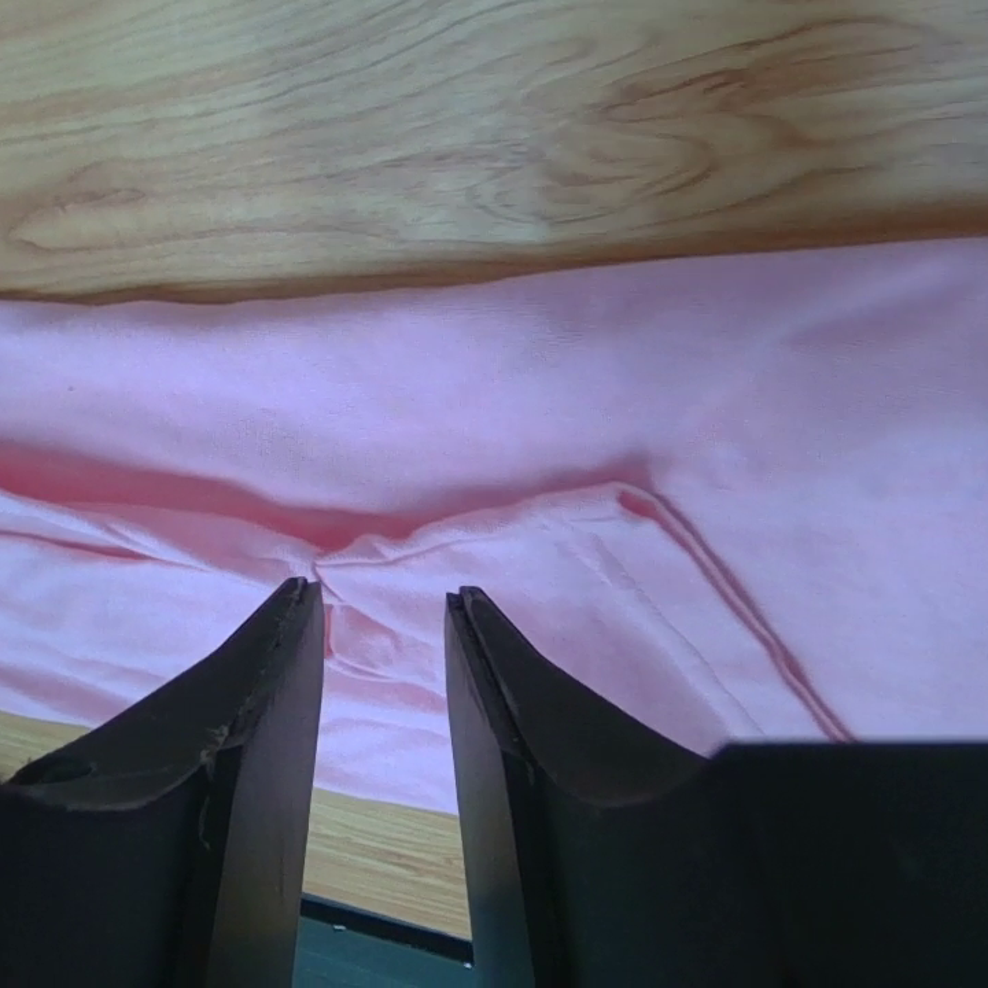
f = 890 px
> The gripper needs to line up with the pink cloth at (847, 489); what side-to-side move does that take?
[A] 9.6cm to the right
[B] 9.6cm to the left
A
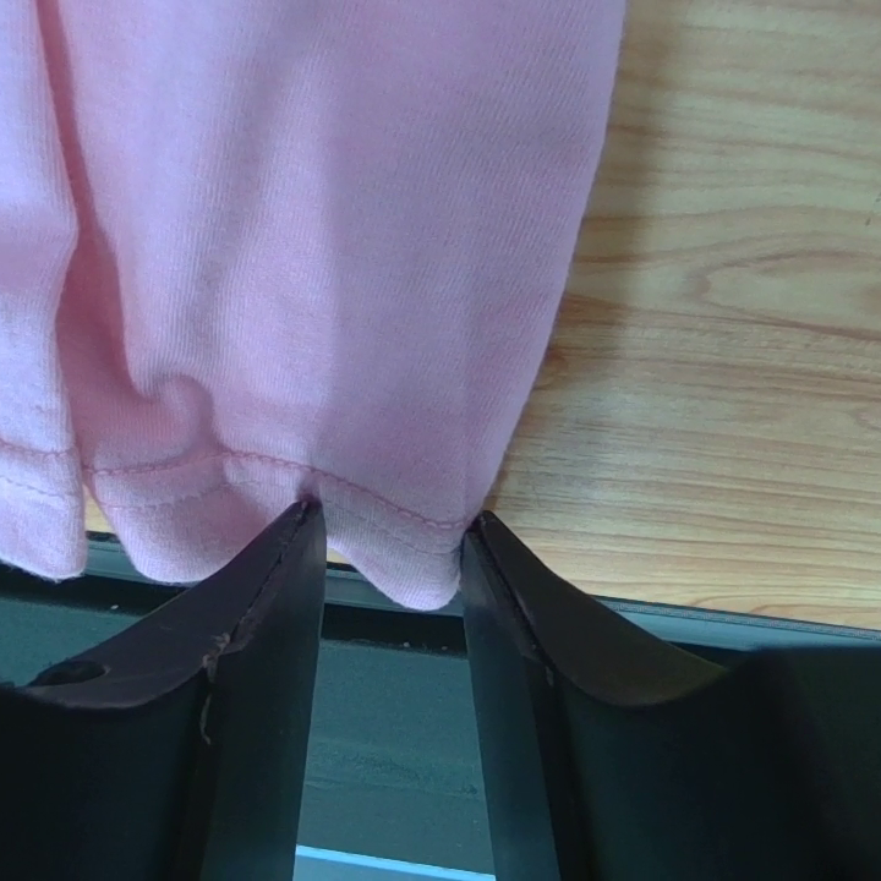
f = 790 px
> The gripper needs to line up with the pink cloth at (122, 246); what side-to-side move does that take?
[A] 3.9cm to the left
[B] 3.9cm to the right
A
